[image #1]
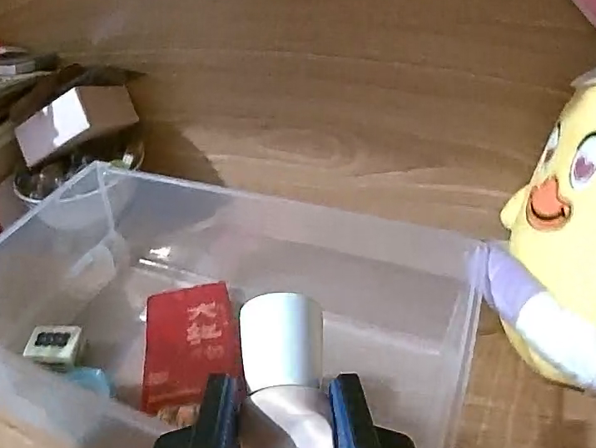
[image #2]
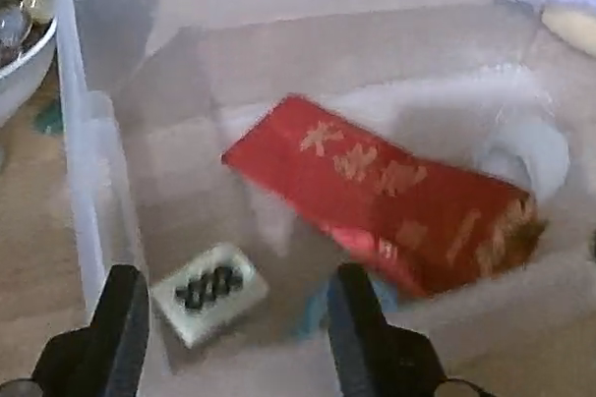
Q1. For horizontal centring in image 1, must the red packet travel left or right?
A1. right

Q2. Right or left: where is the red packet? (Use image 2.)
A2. right

